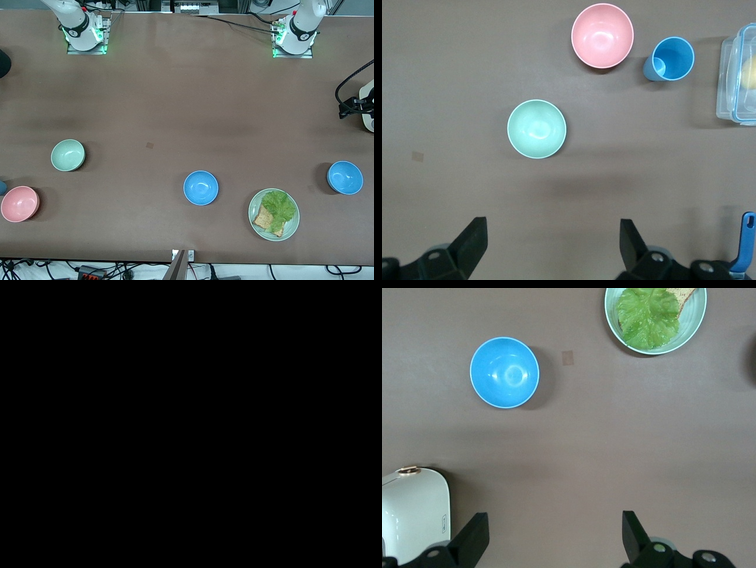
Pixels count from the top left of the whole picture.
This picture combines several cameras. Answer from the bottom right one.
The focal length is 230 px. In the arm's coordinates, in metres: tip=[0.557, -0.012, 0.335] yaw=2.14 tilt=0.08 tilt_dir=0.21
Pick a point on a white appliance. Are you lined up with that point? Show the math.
White appliance: pixel (414, 509)
Going straight down, the gripper lands at: (570, 433)
Gap right in the image ≈ -0.282 m
Gap up in the image ≈ -0.115 m
Image right, in the arm's axes = (cos(yaw), sin(yaw)) = (cos(2.14), sin(2.14)) = (-0.539, 0.842)
Image up, in the arm's axes = (-sin(yaw), cos(yaw)) = (-0.842, -0.539)
Move = gap right · image right + gap up · image up = -0.282 · (-0.539, 0.842) + (-0.115) · (-0.842, -0.539) = (0.249, -0.175) m
Target = tip + move = (0.557, -0.012) + (0.249, -0.175) = (0.806, -0.187) m
Length of the move = √(0.249² + (-0.175)²) = 0.304 m
Lined up (within 0.02 m)? 0.304 ≥ 0.02, so no
